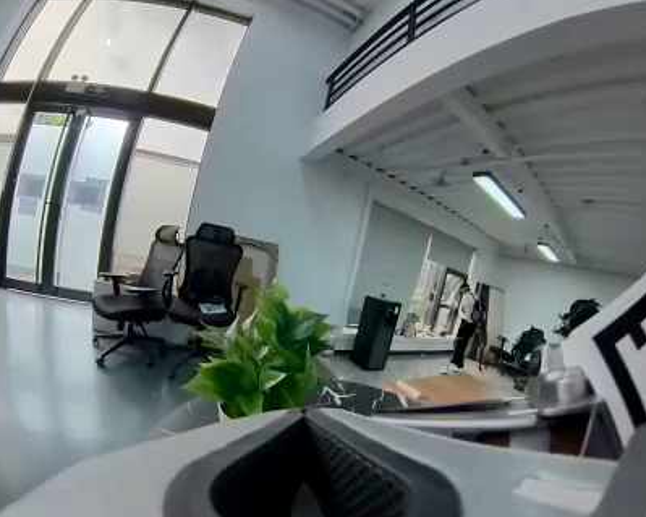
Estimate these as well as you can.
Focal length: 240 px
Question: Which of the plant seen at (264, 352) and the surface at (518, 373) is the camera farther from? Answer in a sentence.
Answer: The surface at (518, 373) sits farther back.

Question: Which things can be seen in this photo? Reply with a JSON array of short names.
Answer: ["office chairs", "potted plant", "glass doors", "black railing", "ceiling lights", "person", "black box-shaped object", "window"]

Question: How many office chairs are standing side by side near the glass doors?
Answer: Two chairs

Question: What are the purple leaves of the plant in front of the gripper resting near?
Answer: The plant's leaves are green, not purple, and they are near a dark tabletop.

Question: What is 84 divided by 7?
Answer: It is 12

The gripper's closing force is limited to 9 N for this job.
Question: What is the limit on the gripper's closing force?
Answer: The closing force is limited to 9 N.

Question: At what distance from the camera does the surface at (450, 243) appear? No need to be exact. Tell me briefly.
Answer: Roughly 5.0 metres.

